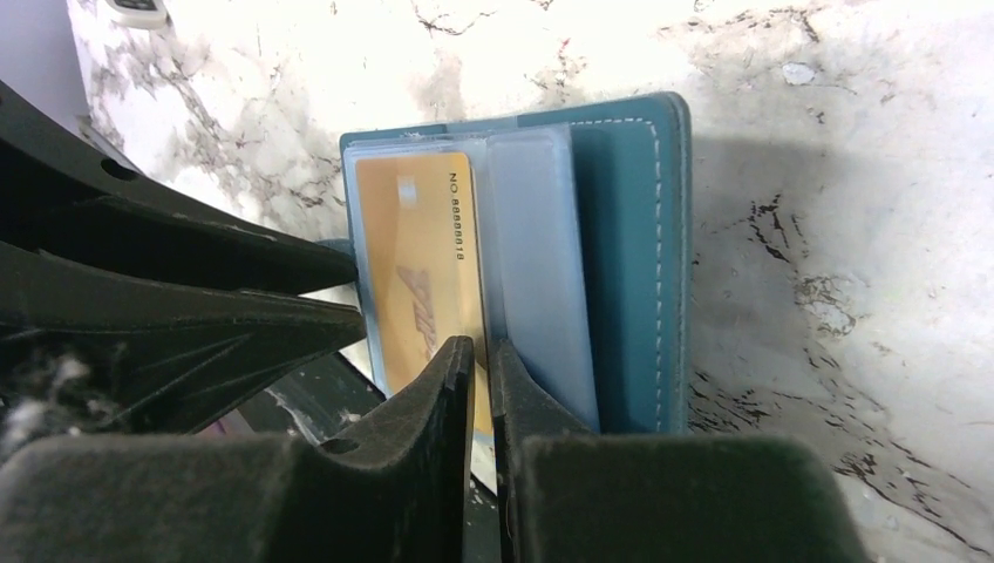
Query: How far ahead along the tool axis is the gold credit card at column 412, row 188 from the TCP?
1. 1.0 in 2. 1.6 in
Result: 2
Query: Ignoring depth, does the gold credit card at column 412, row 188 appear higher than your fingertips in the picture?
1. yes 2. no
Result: 1
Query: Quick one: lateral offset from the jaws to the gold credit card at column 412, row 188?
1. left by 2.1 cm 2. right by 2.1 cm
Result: 1
